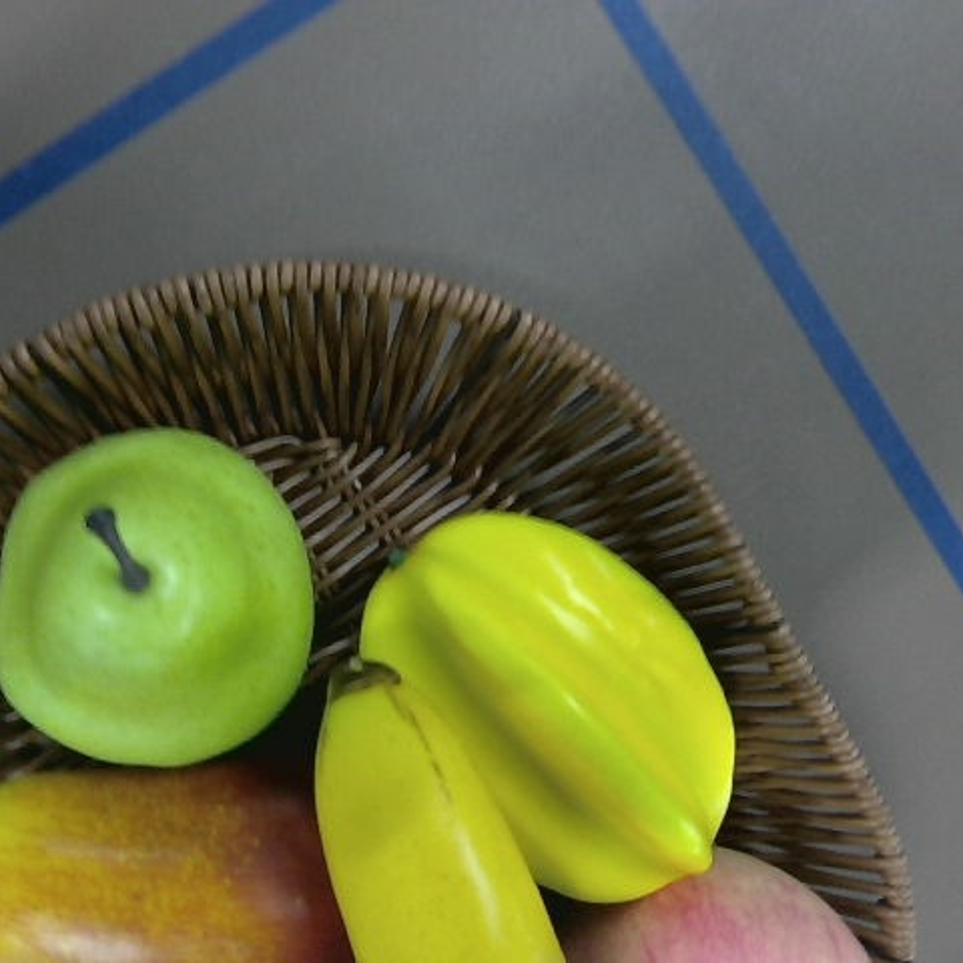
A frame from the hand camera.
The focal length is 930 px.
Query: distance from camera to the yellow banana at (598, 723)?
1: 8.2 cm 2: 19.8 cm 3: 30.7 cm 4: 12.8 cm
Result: 2
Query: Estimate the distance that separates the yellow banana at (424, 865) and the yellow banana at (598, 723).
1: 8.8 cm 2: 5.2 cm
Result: 2
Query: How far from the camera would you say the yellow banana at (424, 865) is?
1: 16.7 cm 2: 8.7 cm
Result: 1
